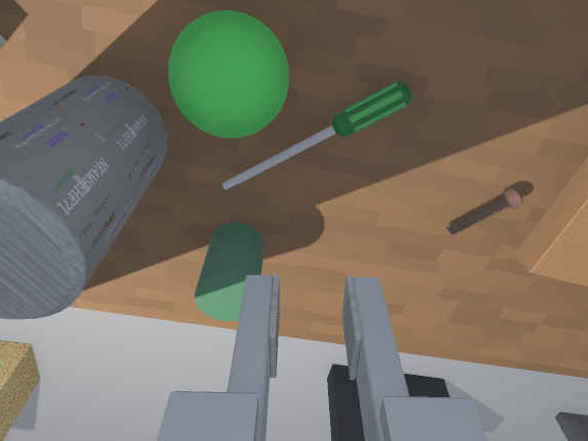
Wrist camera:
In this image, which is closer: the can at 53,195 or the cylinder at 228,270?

The can

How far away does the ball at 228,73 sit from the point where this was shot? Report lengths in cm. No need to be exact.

About 17 cm

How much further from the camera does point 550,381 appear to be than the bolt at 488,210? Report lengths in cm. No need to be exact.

About 146 cm

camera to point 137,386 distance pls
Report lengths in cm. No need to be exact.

About 176 cm

